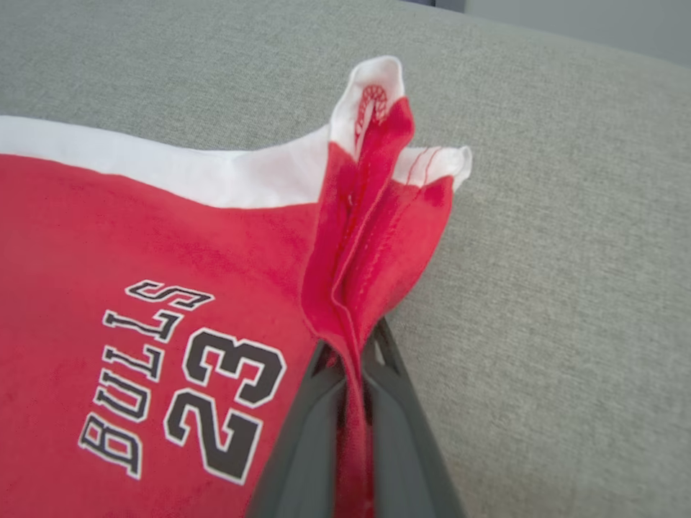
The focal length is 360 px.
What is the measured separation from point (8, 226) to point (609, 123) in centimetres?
27.1

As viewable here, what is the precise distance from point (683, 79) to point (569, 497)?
219 millimetres

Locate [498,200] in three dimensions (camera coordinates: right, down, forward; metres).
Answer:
(0.065, -0.025, 0.153)

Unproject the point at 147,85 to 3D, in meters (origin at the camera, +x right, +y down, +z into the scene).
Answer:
(-0.108, -0.094, 0.199)

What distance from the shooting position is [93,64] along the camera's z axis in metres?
0.212

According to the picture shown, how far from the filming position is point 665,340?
0.124 meters

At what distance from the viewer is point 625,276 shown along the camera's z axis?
0.136 metres

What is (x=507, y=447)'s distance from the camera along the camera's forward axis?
0.112m

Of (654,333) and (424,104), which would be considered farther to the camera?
(424,104)

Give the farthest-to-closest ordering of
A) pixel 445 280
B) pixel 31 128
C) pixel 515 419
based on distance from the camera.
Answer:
1. pixel 31 128
2. pixel 445 280
3. pixel 515 419

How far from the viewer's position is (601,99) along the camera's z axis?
17.9 centimetres

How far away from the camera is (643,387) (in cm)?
11.8

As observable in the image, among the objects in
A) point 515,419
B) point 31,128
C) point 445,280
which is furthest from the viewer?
point 31,128

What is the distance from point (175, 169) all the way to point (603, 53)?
232 mm

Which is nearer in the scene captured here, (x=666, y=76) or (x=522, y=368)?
(x=522, y=368)

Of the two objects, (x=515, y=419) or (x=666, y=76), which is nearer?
(x=515, y=419)

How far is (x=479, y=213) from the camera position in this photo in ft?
0.494

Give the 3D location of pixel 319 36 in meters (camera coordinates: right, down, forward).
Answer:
(-0.015, -0.128, 0.213)

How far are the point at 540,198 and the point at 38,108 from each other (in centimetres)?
26.3

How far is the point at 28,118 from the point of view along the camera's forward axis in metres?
0.195

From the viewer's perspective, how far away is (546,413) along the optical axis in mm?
116

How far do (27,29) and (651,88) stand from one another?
38.3 cm

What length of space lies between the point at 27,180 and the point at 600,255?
0.245 meters
